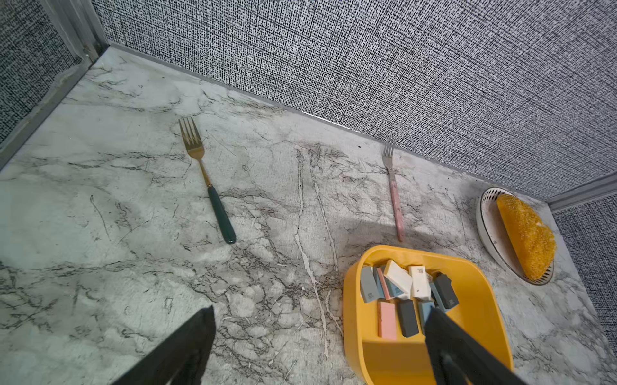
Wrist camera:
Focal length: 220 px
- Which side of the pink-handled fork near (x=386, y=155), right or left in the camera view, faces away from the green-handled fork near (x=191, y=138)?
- Right
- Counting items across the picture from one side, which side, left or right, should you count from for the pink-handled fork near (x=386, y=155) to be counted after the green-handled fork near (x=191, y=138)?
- Left
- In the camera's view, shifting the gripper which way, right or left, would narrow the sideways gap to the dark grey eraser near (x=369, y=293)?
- Right
